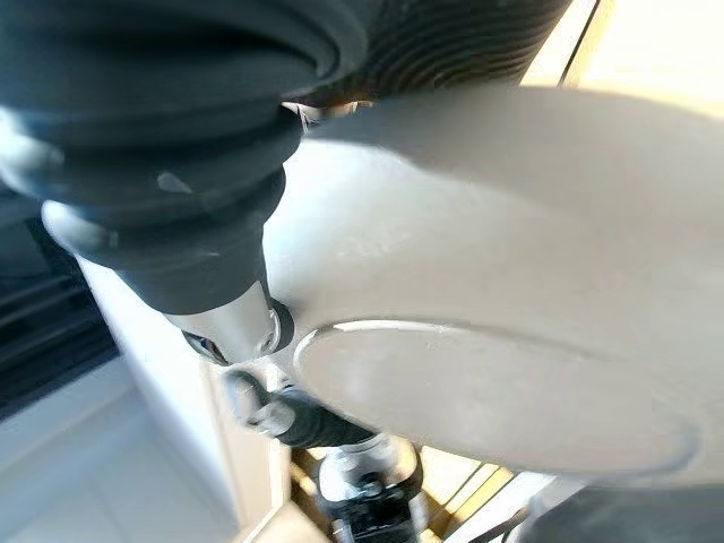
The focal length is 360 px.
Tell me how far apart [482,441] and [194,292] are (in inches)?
5.69

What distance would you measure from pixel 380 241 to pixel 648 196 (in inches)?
2.48

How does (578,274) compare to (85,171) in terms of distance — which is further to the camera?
(578,274)

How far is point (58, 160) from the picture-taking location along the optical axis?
4.6 centimetres

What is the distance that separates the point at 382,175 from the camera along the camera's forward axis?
9.5 cm

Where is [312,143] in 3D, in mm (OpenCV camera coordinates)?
(-9, -39, 97)

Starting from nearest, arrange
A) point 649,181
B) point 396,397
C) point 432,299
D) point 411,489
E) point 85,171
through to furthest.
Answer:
point 85,171, point 649,181, point 432,299, point 396,397, point 411,489

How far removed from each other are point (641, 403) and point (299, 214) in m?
0.123

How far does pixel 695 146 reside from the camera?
0.074 metres

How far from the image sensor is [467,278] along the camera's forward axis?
0.338ft

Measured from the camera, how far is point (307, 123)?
94 mm

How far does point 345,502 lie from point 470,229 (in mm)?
237

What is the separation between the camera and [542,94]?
7.7cm

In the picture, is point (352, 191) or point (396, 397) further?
point (396, 397)

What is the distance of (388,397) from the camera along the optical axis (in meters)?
0.158

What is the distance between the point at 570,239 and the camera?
0.292 ft

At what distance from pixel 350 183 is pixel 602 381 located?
3.88 inches

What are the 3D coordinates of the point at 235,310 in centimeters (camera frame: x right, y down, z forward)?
(-2.6, 0.5, 8.7)

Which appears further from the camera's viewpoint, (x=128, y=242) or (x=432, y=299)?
(x=432, y=299)

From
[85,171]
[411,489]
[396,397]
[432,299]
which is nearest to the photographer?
[85,171]

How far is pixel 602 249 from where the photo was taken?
0.088 m

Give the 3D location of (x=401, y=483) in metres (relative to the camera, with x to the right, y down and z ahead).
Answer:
(0.040, 0.141, 0.259)
